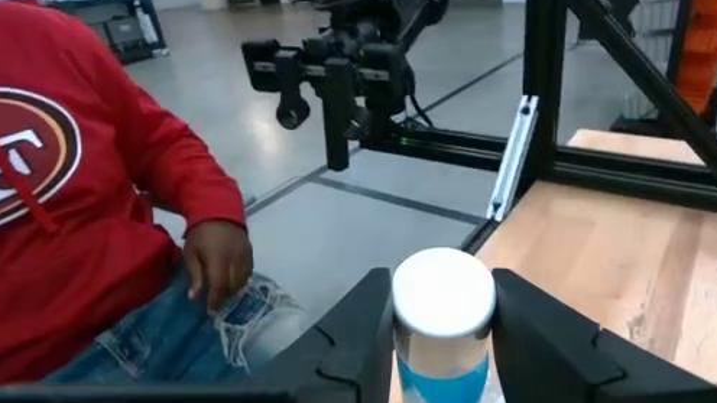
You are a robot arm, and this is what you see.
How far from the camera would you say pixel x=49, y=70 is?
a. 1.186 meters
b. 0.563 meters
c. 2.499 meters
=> b
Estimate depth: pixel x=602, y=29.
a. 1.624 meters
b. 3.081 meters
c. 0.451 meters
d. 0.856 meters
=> c
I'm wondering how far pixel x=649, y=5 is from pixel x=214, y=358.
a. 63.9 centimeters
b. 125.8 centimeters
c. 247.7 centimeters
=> c
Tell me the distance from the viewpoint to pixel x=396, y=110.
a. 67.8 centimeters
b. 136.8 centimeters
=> a
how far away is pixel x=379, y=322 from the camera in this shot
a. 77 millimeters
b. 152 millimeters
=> a
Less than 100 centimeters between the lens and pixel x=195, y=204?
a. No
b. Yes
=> b
